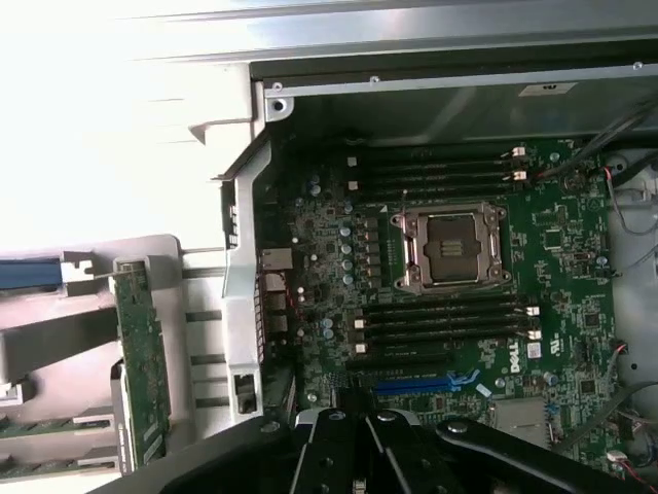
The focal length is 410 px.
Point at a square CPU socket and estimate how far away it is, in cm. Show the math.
Position in the image: (450, 241)
Opposite edges: (406, 252), (499, 244)
Apparent size = sqrt((499 - 406)**2 + (252 - 244)**2) = 93 px
Actual size ~ 8.2 cm
Distance = focal length * actual size / apparent size = 410 * 8.2 / 93 = 36.2 cm
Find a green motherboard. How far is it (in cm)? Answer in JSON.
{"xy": [508, 349], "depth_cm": 35.5}
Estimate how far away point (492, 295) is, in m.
0.354
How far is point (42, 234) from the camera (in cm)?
36.9
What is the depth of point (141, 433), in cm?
29.9
